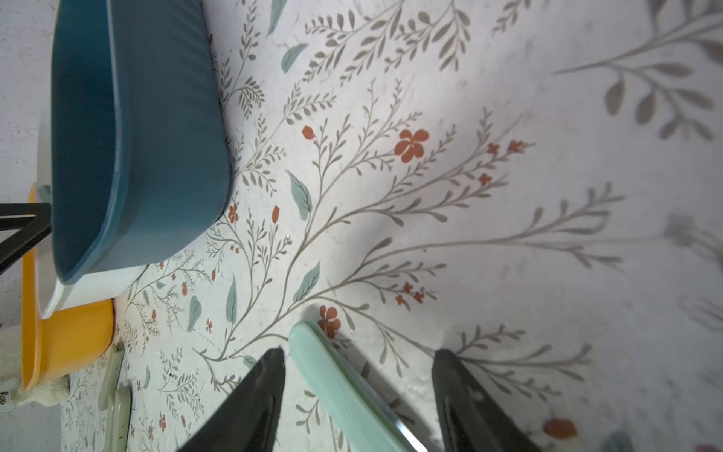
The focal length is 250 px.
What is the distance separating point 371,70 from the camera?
12.2 cm

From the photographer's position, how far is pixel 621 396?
7.1 centimetres

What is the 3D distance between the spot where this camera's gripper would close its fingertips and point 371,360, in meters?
0.025

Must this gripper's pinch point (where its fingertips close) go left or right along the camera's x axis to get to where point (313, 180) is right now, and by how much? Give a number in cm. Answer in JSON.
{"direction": "left", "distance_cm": 2.6}

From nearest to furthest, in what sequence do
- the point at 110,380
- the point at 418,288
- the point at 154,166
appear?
the point at 418,288 → the point at 154,166 → the point at 110,380

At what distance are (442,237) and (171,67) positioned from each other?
18.6 cm

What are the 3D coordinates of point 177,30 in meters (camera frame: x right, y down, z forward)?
(-0.124, -0.122, 0.173)

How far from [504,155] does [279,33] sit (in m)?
0.154

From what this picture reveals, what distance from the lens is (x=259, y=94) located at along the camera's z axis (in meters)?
0.171

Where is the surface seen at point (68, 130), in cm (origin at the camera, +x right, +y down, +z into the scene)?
(-26.2, -7.6, 22.8)

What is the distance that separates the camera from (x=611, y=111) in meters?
0.074

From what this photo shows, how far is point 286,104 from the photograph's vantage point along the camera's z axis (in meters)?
0.155

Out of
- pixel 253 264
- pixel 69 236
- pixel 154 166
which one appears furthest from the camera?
pixel 69 236

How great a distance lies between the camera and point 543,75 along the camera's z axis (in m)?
0.084

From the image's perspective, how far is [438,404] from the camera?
0.299 feet

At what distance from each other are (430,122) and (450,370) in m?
0.086

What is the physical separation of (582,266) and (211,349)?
9.17 inches

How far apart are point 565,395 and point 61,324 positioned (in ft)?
1.522

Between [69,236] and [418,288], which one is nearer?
[418,288]

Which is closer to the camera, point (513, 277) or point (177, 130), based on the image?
point (513, 277)

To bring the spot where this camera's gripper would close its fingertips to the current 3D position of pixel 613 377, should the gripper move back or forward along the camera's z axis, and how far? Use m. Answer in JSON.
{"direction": "back", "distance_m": 0.023}

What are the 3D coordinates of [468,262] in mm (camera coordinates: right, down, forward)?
(42, 14, 95)

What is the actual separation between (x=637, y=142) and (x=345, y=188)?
0.103 metres

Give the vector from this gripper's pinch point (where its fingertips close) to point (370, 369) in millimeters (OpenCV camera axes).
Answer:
(5, 14, 22)

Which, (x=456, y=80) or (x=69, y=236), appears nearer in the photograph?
(x=456, y=80)

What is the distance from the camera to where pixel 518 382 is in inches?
3.35

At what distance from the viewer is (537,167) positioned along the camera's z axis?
8.4cm
